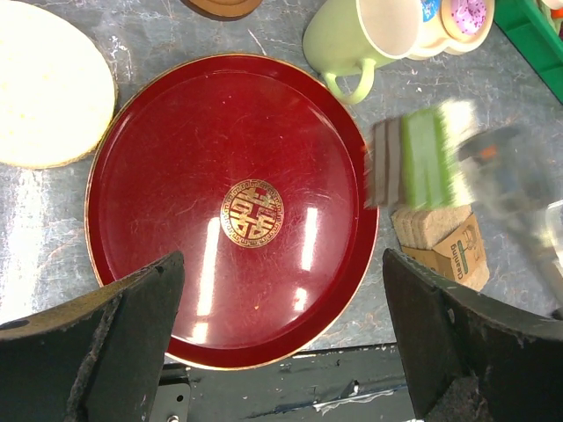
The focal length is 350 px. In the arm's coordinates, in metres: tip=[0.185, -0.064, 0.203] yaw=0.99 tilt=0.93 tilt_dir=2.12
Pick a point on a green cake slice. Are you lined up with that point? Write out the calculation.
Green cake slice: at (427, 158)
Going straight down, the gripper lands at: (179, 223)
Gap right in the picture ≈ 0.118 m
Gap up in the picture ≈ 0.050 m
Picture right, in the arm's axes = (cos(yaw), sin(yaw)) = (cos(0.99), sin(0.99)) = (0.549, 0.836)
Picture up, in the arm's axes = (-sin(yaw), cos(yaw)) = (-0.836, 0.549)
Move = gap right * picture right + gap up * picture up = 0.118 * (0.549, 0.836) + 0.050 * (-0.836, 0.549) = (0.023, 0.126) m
Goal = tip + move = (0.185, -0.064) + (0.023, 0.126) = (0.208, 0.062) m
Length of the move = sqrt(0.023^2 + 0.126^2) = 0.128 m
Lined up (within 0.02 m)? 0.128 >= 0.02, so no
